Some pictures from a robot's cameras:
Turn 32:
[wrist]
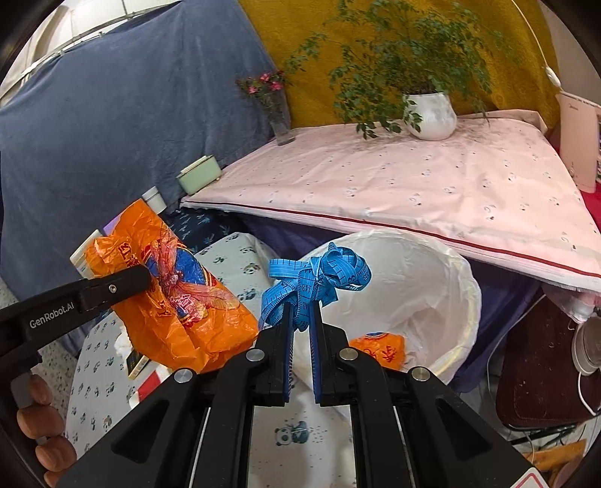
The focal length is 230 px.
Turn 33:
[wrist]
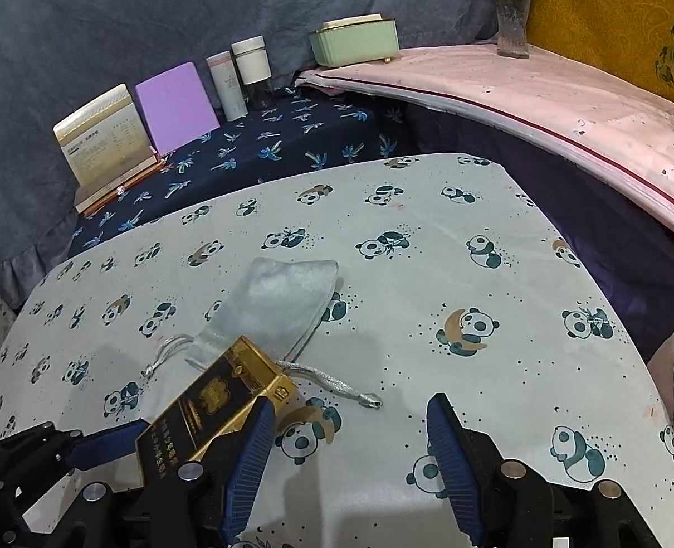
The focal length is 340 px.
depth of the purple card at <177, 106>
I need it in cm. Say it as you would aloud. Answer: seventy-two centimetres
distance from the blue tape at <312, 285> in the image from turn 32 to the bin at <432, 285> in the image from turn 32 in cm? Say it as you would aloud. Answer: twenty-seven centimetres
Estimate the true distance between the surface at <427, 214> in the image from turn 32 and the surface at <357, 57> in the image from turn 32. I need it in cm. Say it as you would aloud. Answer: sixty-eight centimetres
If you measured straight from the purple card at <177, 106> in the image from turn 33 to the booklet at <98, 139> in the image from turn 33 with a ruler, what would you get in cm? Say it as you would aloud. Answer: twenty-one centimetres
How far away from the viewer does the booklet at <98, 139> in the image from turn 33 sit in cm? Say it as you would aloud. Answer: sixty-five centimetres
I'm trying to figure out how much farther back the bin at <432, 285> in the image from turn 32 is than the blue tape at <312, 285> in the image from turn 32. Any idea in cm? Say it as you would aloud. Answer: nineteen centimetres
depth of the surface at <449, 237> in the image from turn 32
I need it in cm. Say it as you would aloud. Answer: twenty-six centimetres
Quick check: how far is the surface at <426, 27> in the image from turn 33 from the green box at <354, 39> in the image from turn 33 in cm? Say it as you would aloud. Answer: thirty-six centimetres
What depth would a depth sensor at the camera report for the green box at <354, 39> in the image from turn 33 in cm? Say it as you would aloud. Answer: sixty-seven centimetres
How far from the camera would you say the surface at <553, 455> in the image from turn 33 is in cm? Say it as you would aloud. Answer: twelve centimetres
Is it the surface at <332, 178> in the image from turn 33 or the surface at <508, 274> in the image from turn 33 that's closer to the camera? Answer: the surface at <508, 274> in the image from turn 33
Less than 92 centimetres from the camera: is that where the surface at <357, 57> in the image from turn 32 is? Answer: yep
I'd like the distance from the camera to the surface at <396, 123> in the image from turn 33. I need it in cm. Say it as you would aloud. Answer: sixty-seven centimetres
